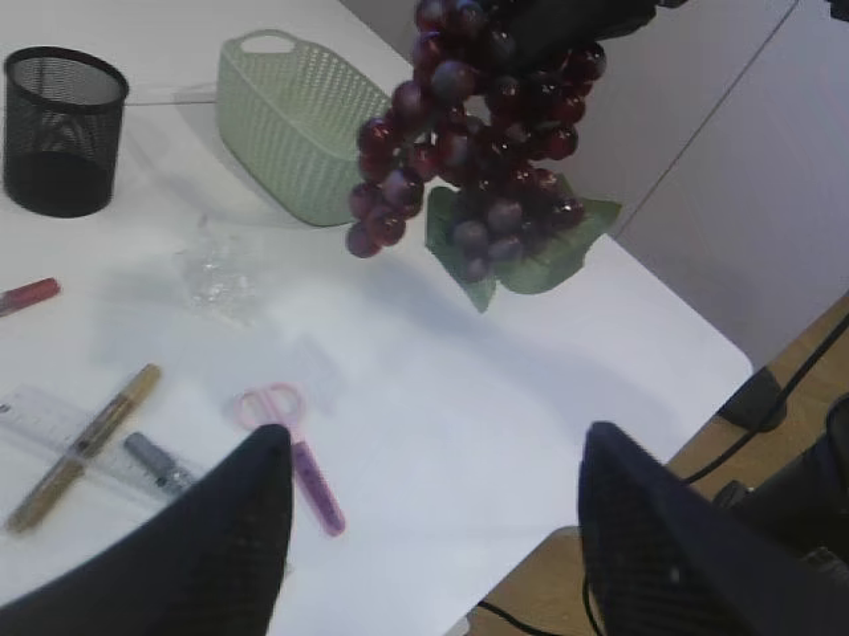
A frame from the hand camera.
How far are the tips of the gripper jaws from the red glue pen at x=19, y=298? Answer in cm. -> 42.9 centimeters
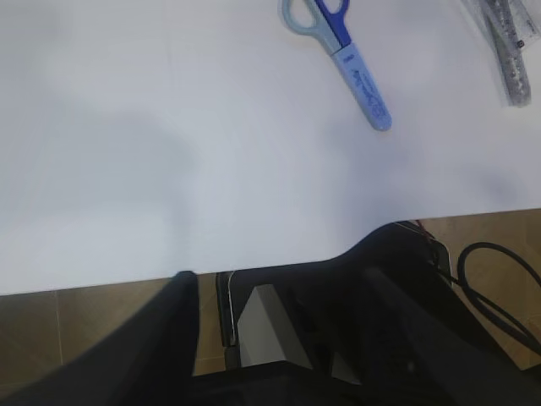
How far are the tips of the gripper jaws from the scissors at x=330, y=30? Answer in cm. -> 23.8 centimeters
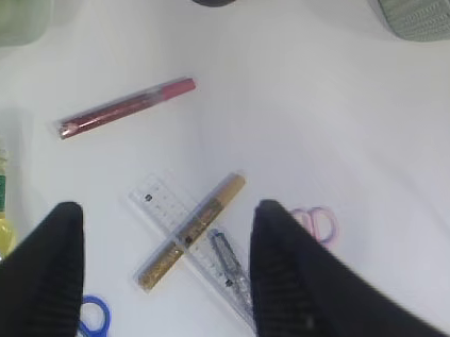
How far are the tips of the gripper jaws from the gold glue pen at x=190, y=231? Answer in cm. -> 34.9 centimeters
